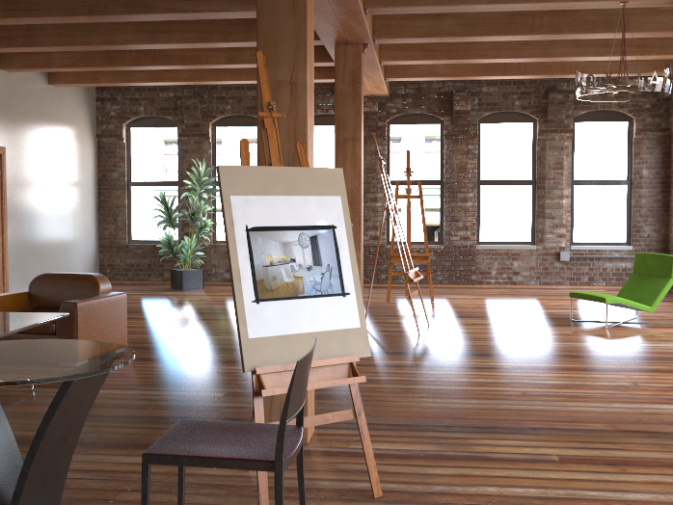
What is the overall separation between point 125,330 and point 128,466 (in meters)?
3.45

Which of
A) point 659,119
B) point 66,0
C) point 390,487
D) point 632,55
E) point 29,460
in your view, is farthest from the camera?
point 659,119

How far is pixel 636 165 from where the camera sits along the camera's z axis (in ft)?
44.7

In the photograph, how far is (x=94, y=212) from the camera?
14.3 metres

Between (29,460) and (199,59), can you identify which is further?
(199,59)

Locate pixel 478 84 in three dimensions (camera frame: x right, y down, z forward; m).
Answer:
(2.27, -2.69, 13.71)

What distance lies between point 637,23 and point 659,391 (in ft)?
13.9

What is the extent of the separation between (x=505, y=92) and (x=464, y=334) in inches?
235

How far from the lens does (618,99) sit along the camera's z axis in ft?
26.0

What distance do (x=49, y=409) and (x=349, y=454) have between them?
257 cm

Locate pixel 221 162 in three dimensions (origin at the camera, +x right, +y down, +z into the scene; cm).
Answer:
(-195, -153, 1442)

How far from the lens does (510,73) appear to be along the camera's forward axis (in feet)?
38.8

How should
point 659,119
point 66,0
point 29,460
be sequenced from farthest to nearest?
point 659,119 > point 66,0 > point 29,460

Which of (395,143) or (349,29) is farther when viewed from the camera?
(395,143)

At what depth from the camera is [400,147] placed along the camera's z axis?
46.3 ft

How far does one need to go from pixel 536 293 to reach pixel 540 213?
1.49 meters

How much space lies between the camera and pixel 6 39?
9.48 metres

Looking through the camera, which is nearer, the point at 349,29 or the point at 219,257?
the point at 349,29

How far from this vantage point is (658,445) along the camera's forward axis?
493cm

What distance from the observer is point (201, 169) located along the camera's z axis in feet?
44.3

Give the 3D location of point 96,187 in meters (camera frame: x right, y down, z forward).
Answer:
(-4.07, -1.11, 14.42)

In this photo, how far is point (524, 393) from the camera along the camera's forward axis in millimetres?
6243

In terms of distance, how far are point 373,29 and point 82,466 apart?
6.04 metres
